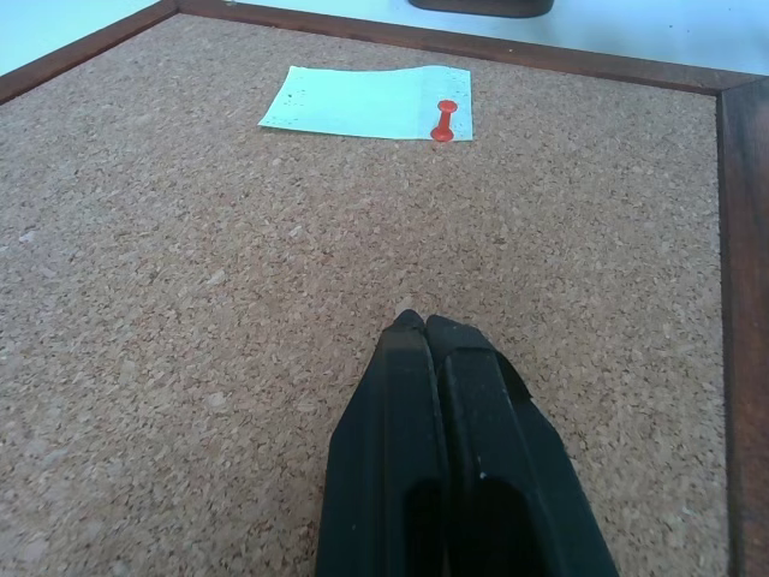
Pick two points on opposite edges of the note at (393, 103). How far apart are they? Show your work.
Real size ≈ 7.6 cm
Edges: (272, 103), (471, 103)
Size in the image = 471 − 272 = 199 px
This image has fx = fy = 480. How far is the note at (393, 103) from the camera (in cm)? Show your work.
Depth = focal length × real size ÷ size in the image = 480 × 7.6 ÷ 199 = 18.3 cm
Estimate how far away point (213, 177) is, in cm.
15.1
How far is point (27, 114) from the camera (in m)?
0.18
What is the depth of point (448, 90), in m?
0.19
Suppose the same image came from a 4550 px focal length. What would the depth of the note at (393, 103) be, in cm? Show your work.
Depth = focal length × real size ÷ size in the image = 4550 × 7.6 ÷ 199 = 173.8 cm
